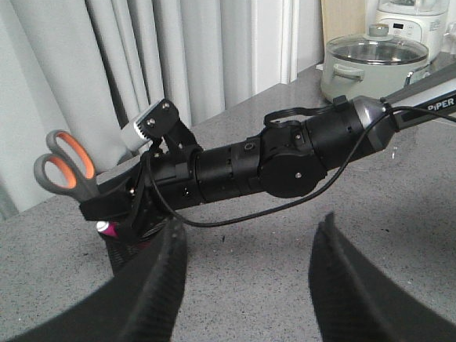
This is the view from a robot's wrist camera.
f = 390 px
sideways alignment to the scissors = left: 17 cm
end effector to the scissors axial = 27 cm
